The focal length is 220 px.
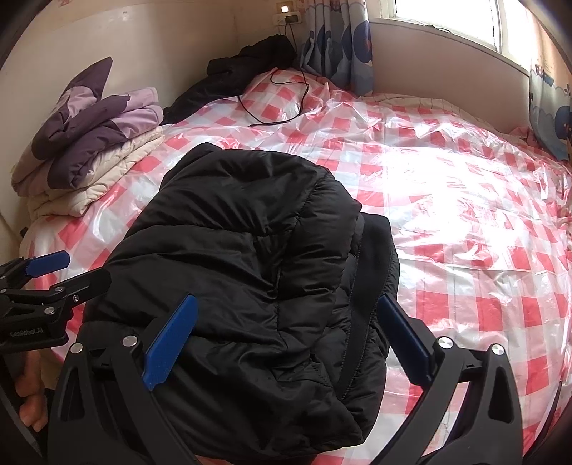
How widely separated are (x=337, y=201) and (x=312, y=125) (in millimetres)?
517

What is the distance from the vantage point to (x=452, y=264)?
0.895ft

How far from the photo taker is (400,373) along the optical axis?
0.626 feet

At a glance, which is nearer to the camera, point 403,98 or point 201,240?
point 201,240

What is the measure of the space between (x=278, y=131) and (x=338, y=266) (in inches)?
20.90

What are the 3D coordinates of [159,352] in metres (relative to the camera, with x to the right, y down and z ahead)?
(-0.047, 0.045, 0.064)

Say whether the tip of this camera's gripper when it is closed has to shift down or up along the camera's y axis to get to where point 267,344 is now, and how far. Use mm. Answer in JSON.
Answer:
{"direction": "down", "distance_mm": 31}

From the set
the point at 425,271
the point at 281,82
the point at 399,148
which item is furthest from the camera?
the point at 281,82

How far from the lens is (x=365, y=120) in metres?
0.616

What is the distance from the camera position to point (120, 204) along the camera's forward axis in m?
0.325

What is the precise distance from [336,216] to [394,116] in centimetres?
67.5

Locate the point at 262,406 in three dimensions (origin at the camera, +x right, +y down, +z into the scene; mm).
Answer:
(-13, 99, 96)

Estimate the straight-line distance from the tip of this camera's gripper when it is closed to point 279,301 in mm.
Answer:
29

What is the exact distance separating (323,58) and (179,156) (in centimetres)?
78.5

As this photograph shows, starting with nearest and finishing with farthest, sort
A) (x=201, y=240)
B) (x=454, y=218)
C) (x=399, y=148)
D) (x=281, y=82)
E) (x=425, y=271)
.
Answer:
(x=201, y=240) → (x=425, y=271) → (x=454, y=218) → (x=399, y=148) → (x=281, y=82)

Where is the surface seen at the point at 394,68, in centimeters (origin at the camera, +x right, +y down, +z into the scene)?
(49.4, -74.0, 68.6)

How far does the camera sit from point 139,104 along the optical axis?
346 millimetres

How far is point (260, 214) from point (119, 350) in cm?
15.1

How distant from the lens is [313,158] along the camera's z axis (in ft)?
1.776

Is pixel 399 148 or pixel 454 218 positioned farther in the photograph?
pixel 399 148

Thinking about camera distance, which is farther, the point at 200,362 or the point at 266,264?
the point at 266,264

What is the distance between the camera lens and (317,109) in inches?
25.08

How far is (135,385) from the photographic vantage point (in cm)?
4.0

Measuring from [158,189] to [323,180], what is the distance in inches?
13.79

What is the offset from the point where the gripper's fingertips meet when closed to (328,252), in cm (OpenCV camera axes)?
(3.3, -2.2, 3.9)

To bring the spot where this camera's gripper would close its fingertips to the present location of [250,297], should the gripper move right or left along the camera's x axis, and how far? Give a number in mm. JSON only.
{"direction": "left", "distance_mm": 25}

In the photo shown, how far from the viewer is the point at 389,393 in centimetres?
17.7
